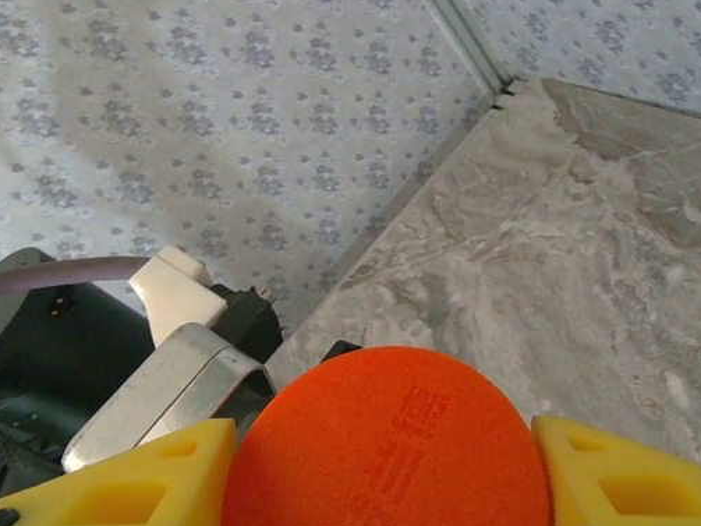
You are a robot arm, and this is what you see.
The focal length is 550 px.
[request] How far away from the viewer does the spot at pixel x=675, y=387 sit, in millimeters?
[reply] About 445 mm.
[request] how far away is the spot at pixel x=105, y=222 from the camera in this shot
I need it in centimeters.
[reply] About 69.4 cm.
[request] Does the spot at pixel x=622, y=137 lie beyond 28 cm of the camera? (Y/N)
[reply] Y.
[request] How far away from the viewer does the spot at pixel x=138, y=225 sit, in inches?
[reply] About 28.1 in.
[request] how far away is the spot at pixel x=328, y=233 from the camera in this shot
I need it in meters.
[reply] About 0.846 m.
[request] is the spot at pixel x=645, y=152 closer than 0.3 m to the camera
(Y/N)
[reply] N.
